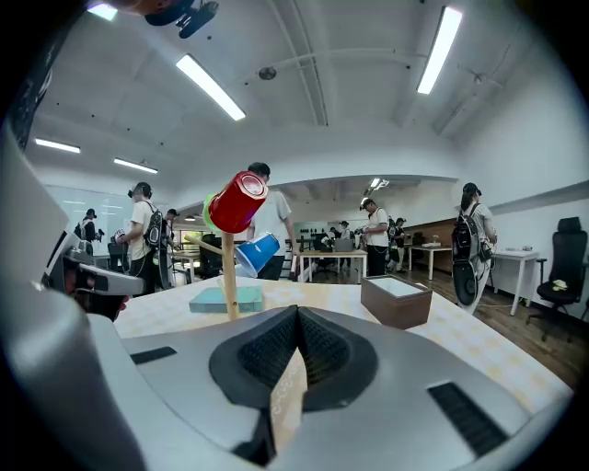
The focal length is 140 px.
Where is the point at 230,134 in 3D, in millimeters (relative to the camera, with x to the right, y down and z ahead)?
(-1812, -2804, 3045)

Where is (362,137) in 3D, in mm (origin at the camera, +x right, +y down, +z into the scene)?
(1389, -2170, 2454)

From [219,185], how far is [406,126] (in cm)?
490.3

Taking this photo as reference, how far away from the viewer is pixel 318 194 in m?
5.21

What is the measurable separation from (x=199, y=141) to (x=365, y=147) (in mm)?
4388

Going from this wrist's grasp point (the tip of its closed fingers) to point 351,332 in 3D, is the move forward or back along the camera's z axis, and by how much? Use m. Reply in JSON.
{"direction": "back", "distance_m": 0.046}

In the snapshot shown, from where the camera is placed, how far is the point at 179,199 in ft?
13.09

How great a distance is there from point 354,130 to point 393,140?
2.854 feet

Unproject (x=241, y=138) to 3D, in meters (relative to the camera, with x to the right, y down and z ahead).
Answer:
(-1.541, -2.754, 3.205)

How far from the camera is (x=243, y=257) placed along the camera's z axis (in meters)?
0.23

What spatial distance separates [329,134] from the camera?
2.64 metres

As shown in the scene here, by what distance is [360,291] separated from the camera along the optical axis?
0.59m

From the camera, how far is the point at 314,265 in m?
3.82

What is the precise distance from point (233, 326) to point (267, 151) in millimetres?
3756

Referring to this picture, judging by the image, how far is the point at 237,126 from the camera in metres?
2.79

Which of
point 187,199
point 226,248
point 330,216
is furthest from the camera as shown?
point 330,216

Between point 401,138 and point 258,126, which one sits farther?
point 258,126

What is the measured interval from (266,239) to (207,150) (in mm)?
5129

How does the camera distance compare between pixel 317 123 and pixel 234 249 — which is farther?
pixel 317 123

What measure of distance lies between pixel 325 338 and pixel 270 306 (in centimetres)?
45.7

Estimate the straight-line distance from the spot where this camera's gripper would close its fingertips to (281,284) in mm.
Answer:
655

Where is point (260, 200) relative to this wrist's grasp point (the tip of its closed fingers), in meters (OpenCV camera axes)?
(-0.042, -0.104, 0.073)

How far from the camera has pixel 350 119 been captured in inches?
97.97

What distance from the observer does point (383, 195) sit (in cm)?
472.3

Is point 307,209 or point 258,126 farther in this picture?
point 307,209

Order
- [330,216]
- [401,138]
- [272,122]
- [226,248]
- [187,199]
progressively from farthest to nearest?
[330,216]
[187,199]
[272,122]
[401,138]
[226,248]

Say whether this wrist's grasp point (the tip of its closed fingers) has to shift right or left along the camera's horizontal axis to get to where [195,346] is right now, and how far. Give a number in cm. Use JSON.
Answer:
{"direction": "left", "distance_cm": 3.7}
